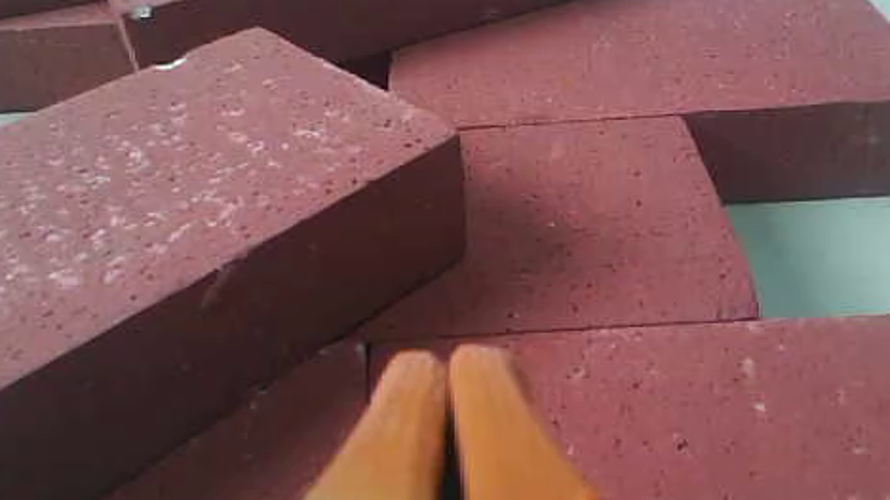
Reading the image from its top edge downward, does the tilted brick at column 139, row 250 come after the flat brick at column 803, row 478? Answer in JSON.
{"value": "no"}

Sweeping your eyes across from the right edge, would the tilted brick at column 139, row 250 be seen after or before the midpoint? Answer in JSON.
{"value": "after"}

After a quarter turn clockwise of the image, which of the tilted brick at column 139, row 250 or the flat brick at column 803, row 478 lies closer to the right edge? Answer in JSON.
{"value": "the tilted brick"}

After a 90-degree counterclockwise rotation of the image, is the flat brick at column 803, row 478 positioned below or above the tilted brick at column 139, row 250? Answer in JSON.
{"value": "above"}

